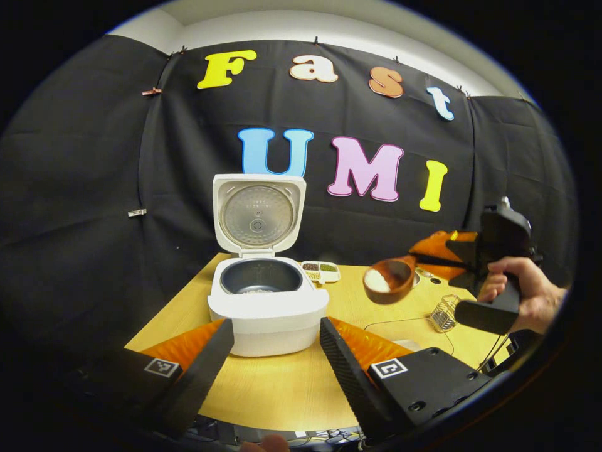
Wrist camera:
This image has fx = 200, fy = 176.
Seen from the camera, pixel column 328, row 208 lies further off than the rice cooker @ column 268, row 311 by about 0.606 m.
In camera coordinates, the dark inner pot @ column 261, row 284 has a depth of 0.589 m.
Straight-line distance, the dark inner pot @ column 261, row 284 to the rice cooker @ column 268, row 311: 0.292 m.
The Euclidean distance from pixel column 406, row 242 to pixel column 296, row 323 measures 0.837 m.
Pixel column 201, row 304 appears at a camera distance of 0.507 m.
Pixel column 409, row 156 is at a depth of 0.826 m.
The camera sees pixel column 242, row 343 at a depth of 0.305 m.
